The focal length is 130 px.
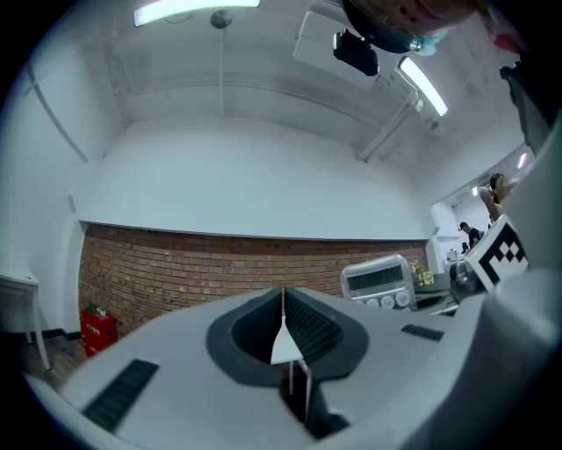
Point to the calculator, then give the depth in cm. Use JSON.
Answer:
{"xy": [379, 281], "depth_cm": 14.1}

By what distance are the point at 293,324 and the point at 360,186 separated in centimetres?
193.0

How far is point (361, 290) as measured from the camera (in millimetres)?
154

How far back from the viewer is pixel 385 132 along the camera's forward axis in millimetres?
1379

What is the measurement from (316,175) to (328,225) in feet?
1.979

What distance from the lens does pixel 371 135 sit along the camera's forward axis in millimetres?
1722

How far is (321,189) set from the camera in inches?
54.21

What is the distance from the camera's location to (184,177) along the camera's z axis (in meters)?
1.043

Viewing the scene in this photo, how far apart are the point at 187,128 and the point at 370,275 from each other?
6.912ft

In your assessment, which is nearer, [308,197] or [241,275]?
[241,275]

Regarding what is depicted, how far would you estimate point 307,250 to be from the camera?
1.244m

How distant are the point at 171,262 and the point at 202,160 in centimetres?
100.0

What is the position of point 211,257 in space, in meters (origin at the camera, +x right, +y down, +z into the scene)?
(-0.580, 0.276, 1.017)

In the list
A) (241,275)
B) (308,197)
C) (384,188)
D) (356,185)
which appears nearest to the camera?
(241,275)

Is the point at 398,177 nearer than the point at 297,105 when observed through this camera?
No

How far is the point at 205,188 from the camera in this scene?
3.475ft

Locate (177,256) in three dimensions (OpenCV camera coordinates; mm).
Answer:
(-871, 273, 944)

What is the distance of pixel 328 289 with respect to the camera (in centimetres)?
115.5
